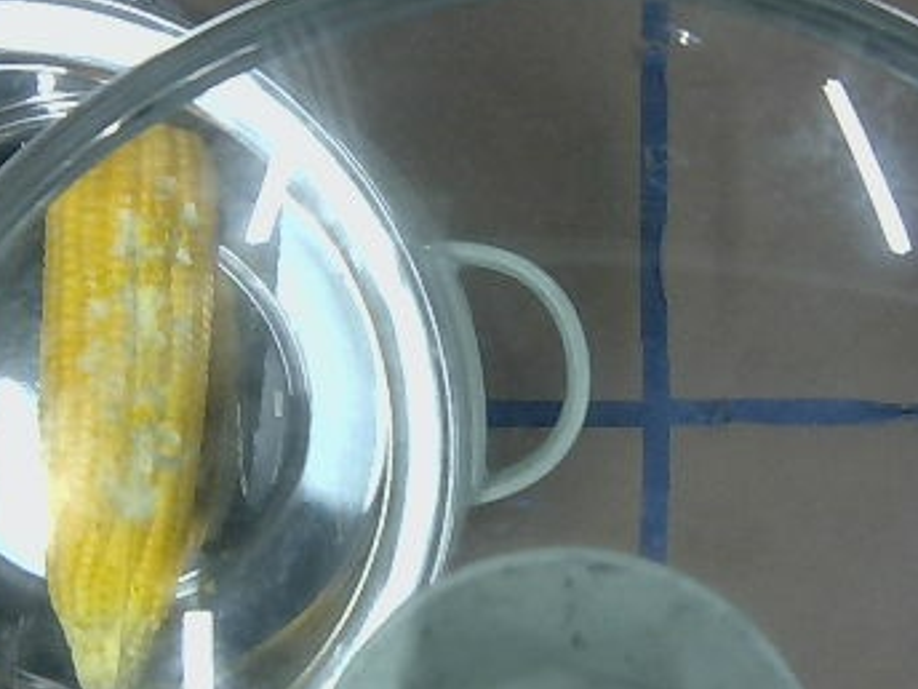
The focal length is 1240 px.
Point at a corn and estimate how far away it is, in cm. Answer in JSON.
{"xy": [134, 228], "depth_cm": 35.8}
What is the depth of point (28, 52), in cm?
32.8
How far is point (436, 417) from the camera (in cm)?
32.7
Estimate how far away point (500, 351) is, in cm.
45.3
